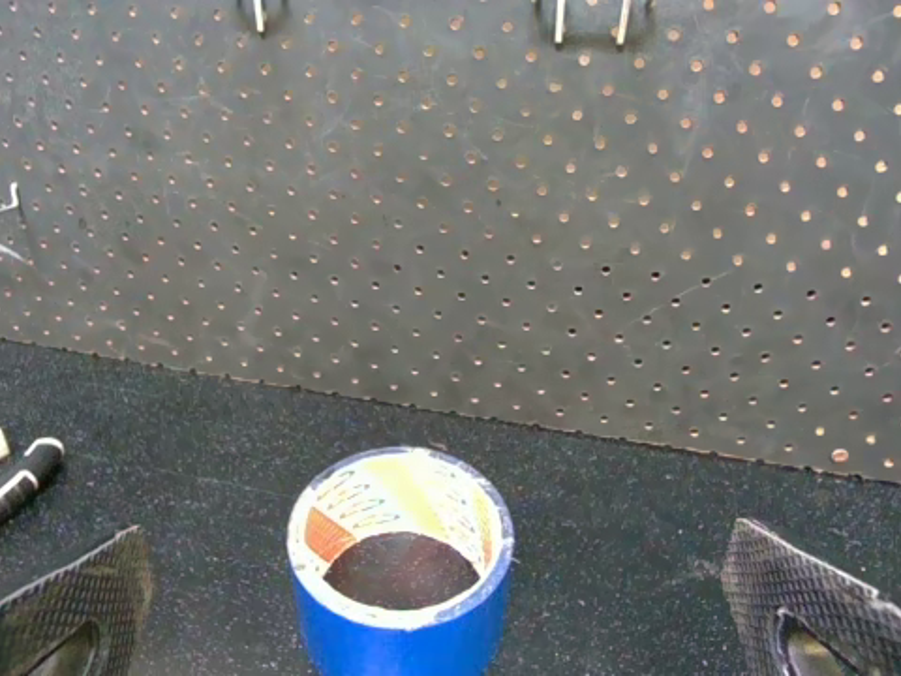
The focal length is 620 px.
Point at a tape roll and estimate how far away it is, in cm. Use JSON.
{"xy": [398, 491], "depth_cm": 28.9}
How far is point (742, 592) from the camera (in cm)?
9.4
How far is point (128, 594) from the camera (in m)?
0.09
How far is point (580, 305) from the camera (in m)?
0.34
